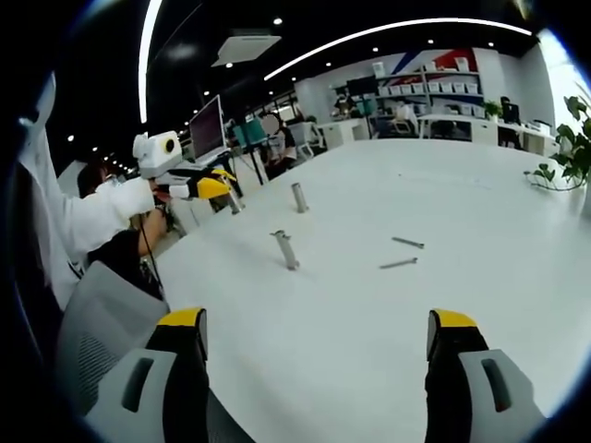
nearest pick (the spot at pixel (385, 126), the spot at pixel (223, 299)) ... the spot at pixel (223, 299)
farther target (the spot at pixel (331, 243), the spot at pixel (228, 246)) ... the spot at pixel (228, 246)
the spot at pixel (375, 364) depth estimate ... 5.4 inches
